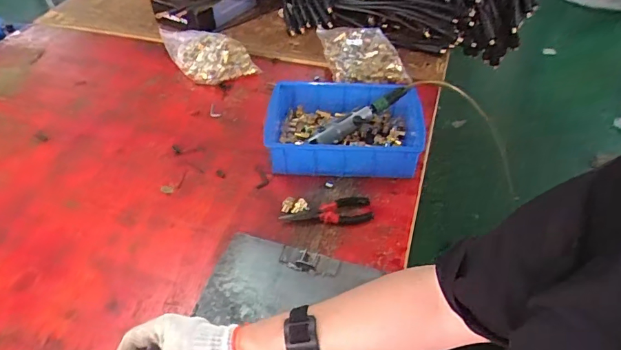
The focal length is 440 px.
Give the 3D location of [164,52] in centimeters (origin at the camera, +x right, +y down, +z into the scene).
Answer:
(-37.8, -31.7, 114.0)

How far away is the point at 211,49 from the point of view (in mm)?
1079

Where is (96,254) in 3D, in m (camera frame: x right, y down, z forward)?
(-0.361, 0.134, 0.745)

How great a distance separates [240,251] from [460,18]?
2.827ft

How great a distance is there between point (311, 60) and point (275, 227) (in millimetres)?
531

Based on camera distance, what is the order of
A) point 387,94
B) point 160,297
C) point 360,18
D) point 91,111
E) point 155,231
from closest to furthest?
point 160,297 < point 155,231 < point 387,94 < point 91,111 < point 360,18

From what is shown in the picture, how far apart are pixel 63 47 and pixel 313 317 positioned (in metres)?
1.15

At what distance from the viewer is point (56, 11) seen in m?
1.40

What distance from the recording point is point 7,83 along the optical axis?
3.610ft

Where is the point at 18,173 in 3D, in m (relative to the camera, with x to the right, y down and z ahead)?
(-0.583, -0.002, 0.883)

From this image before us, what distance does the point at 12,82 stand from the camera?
110.3 cm

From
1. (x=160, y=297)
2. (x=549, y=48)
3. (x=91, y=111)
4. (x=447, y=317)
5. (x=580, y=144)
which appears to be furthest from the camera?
(x=549, y=48)

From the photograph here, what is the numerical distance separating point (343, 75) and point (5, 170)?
29.34 inches

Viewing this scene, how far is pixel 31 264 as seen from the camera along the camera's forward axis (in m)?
0.73

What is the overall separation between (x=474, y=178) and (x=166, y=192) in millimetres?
1629

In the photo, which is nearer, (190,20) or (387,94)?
(387,94)

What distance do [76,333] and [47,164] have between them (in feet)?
1.34

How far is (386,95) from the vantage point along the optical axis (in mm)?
899

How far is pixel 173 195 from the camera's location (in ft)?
2.74

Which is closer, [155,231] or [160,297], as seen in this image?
[160,297]

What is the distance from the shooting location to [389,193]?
81.6 centimetres

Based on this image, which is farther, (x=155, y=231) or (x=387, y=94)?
(x=387, y=94)

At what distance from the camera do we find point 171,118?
39.12 inches
